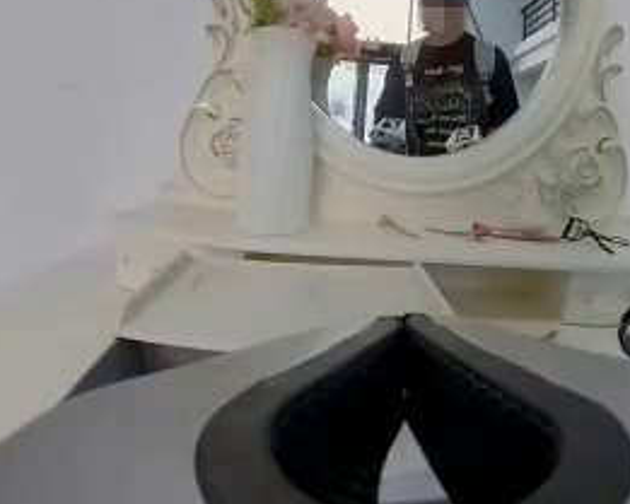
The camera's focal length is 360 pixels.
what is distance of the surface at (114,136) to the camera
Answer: 54.2 centimeters
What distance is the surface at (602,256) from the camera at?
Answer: 35.7 centimeters
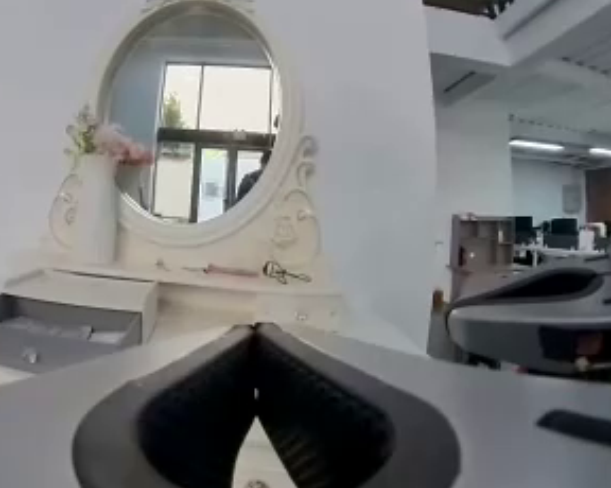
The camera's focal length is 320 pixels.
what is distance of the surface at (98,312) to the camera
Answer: 44.0 centimeters
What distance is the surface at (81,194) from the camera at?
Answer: 57.1 centimeters
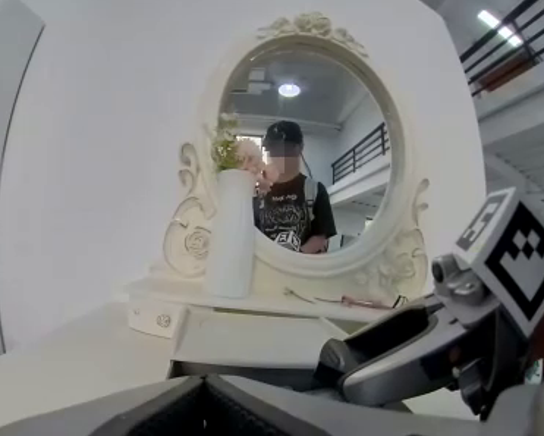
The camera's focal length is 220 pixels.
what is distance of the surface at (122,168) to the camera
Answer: 47.9 centimeters
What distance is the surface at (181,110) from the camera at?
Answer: 50.2 centimeters
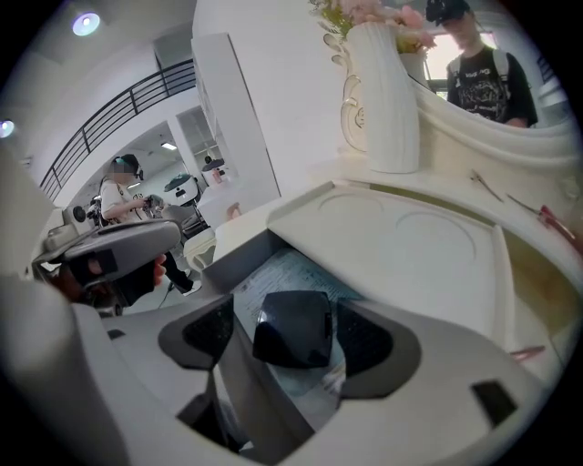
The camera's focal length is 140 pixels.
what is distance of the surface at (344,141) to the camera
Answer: 30.7 centimeters
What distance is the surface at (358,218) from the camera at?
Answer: 13.9 centimeters
